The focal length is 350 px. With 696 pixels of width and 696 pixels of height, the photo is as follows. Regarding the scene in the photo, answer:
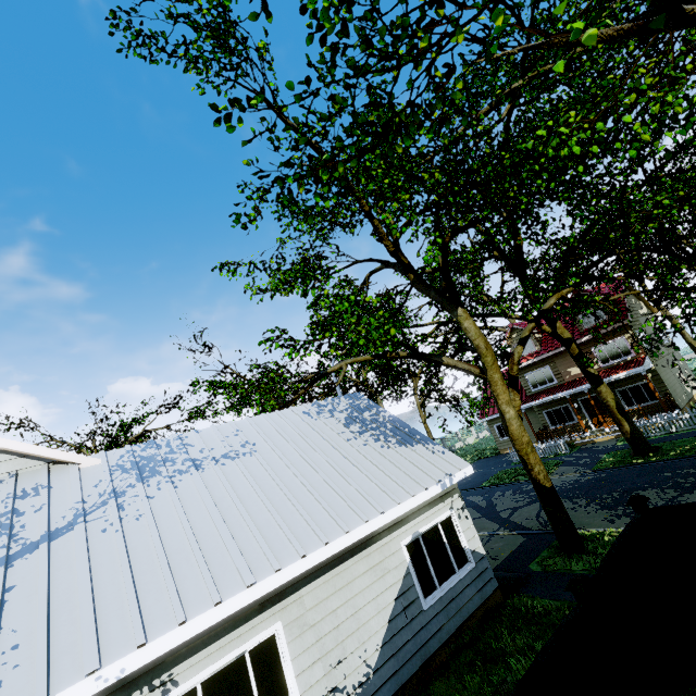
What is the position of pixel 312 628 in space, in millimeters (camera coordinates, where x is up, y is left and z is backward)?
(-4992, 630, -6203)

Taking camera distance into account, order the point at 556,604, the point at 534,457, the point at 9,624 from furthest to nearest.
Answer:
the point at 534,457, the point at 556,604, the point at 9,624

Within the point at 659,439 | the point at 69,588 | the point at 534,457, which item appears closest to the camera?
the point at 69,588

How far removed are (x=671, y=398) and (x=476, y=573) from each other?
796 inches

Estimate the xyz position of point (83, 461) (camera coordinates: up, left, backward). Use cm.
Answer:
(-248, 577, -758)

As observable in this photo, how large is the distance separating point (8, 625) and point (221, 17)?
12.4m

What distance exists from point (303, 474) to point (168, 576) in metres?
3.33

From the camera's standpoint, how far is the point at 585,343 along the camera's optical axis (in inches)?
938

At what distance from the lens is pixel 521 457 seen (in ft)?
33.9

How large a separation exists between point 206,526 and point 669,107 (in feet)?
37.1

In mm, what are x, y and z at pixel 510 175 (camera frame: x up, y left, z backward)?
(4717, -4449, -9523)

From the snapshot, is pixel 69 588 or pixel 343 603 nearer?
pixel 69 588

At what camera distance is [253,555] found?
6.08 metres

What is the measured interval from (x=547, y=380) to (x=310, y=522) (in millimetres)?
24774

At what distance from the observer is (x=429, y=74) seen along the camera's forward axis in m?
4.72

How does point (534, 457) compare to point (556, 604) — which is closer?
point (556, 604)

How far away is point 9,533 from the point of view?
5.89 meters

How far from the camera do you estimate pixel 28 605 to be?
4.91m

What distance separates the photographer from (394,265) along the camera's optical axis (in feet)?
48.4

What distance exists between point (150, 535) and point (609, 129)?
12.3 metres

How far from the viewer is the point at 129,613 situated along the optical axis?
4961 millimetres

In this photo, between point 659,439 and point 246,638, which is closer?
point 246,638

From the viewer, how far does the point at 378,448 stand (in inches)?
375
